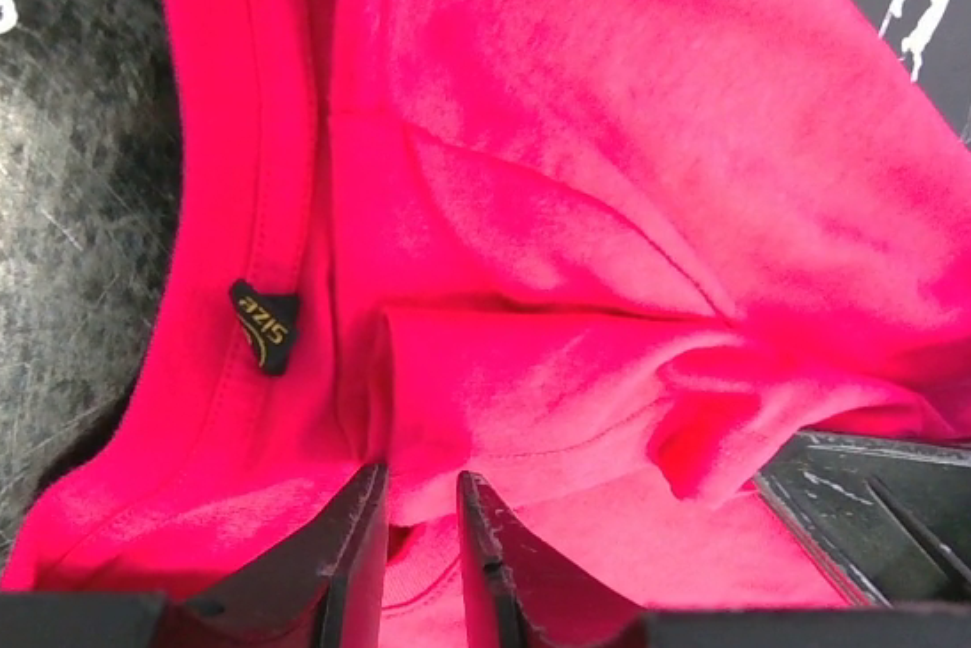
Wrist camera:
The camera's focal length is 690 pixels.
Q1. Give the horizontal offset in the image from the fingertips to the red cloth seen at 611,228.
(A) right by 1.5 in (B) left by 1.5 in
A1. (A)

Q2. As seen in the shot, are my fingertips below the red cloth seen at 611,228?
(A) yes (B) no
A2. (A)

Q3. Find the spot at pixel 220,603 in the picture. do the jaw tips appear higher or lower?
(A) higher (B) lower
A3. (A)

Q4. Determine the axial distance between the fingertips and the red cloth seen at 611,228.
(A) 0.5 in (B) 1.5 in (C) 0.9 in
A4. (B)

